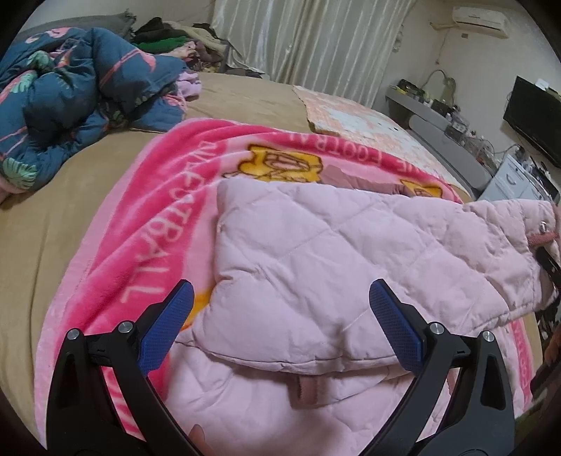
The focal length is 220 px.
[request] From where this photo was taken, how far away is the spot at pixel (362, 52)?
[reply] 183.5 cm.
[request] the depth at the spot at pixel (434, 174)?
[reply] 67.9 cm.
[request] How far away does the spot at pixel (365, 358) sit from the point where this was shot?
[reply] 12.2 cm.
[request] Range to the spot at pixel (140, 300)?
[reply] 18.5 cm.
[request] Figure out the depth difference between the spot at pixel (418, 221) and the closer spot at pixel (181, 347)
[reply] 6.3 cm.
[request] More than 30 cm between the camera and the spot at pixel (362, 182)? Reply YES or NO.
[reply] YES.
